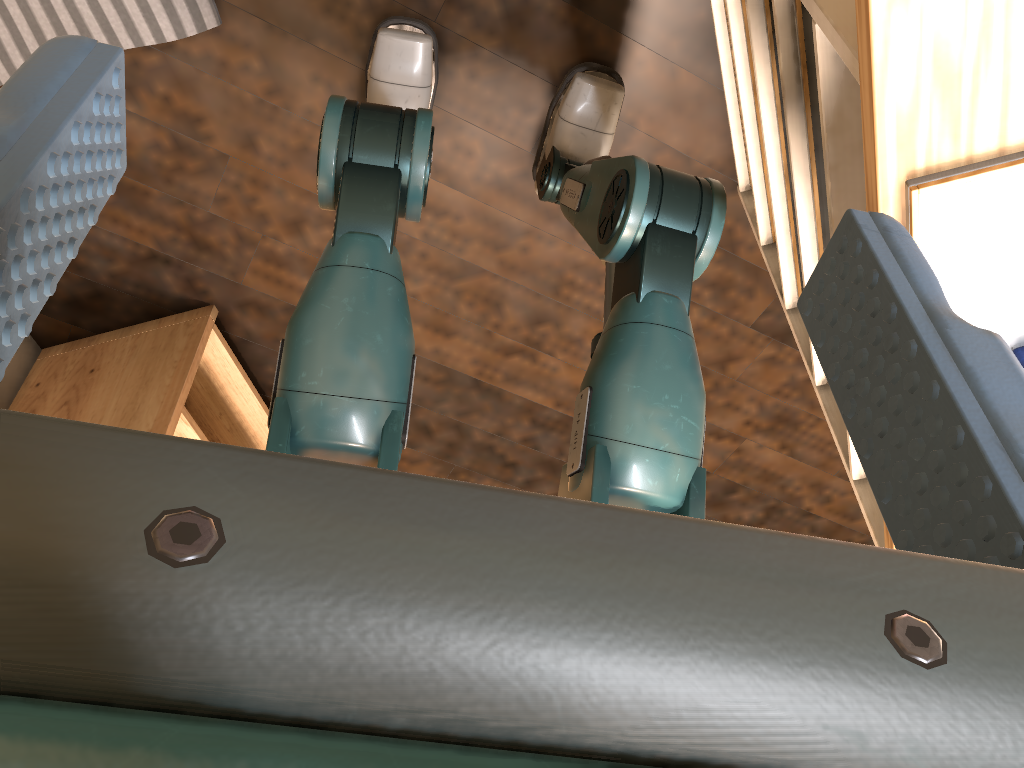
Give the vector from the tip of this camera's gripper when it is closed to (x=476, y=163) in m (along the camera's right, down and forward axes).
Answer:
(-0.049, -0.292, 1.245)

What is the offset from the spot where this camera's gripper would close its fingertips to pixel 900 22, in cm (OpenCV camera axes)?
(20.2, -15.5, 33.8)

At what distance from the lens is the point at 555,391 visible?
1.687m

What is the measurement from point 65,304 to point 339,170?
0.918m

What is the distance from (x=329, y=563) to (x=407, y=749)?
13 mm

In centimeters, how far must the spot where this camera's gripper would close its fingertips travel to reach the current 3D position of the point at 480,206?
131.4

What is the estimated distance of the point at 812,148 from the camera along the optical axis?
0.864m

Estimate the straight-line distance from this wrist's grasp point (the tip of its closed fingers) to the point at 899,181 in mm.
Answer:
466

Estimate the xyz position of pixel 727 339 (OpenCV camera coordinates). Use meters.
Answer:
(0.366, -0.076, 1.616)

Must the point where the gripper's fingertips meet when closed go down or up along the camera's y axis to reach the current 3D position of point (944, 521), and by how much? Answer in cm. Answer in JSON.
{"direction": "down", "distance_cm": 4.7}

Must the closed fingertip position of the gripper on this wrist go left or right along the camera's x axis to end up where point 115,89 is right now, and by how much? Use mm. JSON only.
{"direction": "left", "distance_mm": 53}

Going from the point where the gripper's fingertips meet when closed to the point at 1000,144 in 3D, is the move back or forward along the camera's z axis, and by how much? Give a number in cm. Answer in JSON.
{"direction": "forward", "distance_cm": 38.4}

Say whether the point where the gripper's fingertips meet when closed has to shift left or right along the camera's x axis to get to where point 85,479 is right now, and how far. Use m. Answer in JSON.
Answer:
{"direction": "left", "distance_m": 0.024}

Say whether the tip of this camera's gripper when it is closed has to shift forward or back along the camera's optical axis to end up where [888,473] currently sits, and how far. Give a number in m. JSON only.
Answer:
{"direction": "back", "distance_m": 0.021}

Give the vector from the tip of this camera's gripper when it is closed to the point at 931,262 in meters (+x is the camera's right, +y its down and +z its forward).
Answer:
(0.256, -0.043, 0.426)

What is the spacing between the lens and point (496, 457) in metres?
1.793

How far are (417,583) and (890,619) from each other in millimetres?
34

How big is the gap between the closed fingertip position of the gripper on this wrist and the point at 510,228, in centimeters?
133.4

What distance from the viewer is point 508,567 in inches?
2.50

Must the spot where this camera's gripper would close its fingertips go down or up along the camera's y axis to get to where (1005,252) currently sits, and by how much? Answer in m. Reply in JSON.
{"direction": "up", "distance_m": 0.048}
